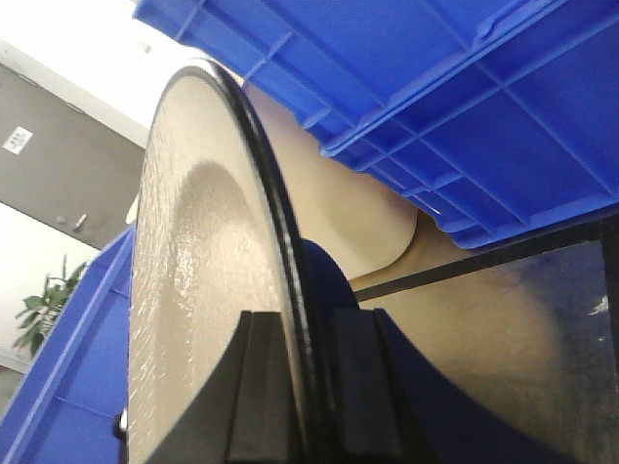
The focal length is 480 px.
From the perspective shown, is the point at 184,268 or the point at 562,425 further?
the point at 562,425

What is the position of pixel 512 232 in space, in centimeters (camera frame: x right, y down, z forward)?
(15.3, 0.0, 36.4)

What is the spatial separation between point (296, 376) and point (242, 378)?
1.1cm

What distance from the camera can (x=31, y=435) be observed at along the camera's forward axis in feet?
2.30

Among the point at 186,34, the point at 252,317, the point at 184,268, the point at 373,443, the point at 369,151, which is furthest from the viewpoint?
the point at 369,151

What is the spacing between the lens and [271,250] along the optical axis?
0.10 m

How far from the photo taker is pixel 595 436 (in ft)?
0.85

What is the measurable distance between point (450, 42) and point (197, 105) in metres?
0.14

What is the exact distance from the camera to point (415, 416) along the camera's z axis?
2.98 inches

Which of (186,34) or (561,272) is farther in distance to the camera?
(561,272)

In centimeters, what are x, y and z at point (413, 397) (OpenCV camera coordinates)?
(1.7, 2.7, 8.0)

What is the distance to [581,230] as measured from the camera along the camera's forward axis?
1.094 ft

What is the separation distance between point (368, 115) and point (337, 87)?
0.03 m

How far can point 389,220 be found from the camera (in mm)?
466

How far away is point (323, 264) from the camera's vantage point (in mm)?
162

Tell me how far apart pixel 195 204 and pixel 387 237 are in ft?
0.97

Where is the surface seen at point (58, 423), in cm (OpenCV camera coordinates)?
(-37.3, 28.4, 72.8)

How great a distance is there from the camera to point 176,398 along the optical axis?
0.22 meters

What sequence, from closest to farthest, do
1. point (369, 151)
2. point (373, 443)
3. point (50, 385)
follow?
point (373, 443) < point (369, 151) < point (50, 385)

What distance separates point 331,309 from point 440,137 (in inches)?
8.31

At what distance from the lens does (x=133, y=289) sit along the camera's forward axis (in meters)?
0.26

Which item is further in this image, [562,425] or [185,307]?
[562,425]

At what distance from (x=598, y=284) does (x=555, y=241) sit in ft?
0.16
